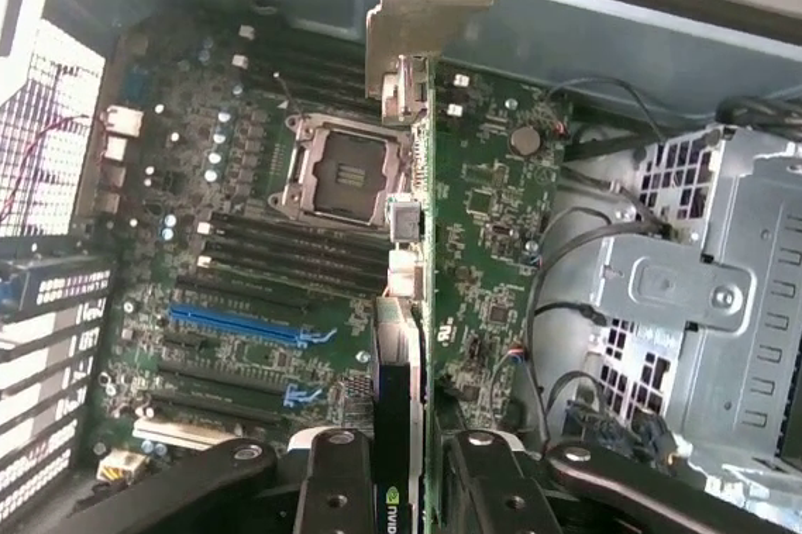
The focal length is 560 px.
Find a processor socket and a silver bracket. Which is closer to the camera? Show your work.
Processor socket: at (350, 164), depth ≈ 38.3 cm
Silver bracket: at (653, 282), depth ≈ 31.1 cm
Comparison: 31.1 < 38.3
Closer: silver bracket
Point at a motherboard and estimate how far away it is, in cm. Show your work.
Position in the image: (258, 209)
Endpoints: (95, 230), (537, 253)
Size in pixels = sqrt((537 - 95)^2 + (253 - 230)^2) = 443 px
Physical size ≈ 30.1 cm
Distance = focal length * physical size / size in pixels = 560 * 30.1 / 443 = 38.0 cm
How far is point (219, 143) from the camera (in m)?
0.377
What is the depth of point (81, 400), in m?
0.370
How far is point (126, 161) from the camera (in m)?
0.359
